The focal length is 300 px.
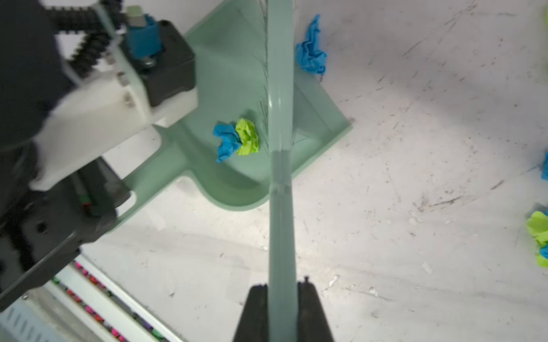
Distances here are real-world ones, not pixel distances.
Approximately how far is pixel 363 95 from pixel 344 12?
67 millimetres

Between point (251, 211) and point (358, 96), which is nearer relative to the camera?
point (358, 96)

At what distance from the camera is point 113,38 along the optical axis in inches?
5.03

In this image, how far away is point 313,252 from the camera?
27.0 centimetres

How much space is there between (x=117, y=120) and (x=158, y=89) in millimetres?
26

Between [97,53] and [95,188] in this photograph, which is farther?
[95,188]

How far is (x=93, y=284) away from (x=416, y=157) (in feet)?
1.126

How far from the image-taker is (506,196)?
22.8cm

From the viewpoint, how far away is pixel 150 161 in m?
0.239

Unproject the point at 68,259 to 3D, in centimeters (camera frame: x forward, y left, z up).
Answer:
(15.7, 10.2, -4.0)

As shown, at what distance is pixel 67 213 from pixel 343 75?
205mm

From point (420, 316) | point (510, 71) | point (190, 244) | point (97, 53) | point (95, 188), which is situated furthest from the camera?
point (190, 244)

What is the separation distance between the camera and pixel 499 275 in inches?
9.35

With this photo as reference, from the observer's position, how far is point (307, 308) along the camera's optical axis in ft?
0.277

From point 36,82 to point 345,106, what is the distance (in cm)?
20.9

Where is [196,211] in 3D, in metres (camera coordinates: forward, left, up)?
(0.292, 0.074, -0.034)

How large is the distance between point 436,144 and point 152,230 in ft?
0.883

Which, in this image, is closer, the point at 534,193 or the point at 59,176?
the point at 59,176

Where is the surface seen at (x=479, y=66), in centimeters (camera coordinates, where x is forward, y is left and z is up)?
(21.8, -15.7, 7.5)

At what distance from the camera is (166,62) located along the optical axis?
147 millimetres

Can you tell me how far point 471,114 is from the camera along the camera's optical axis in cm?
22.5

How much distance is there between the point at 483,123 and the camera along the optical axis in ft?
0.733

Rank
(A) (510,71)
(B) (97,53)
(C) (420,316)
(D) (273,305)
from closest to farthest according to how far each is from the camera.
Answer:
(D) (273,305)
(B) (97,53)
(A) (510,71)
(C) (420,316)
